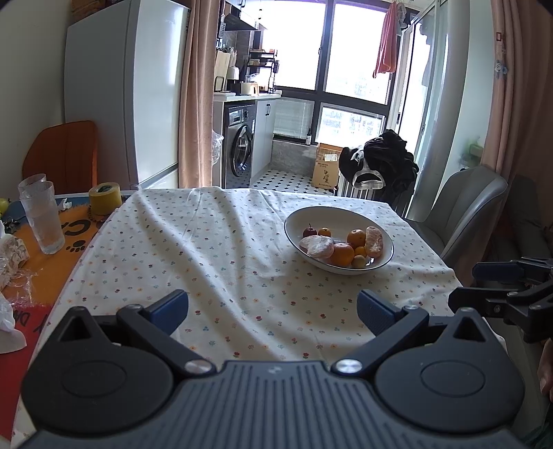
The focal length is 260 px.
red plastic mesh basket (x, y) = not visible
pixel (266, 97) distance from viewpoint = 89.2 in
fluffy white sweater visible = no
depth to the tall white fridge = 31.6 in
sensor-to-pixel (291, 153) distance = 116.7 in
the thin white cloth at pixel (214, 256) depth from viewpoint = 16.9 in
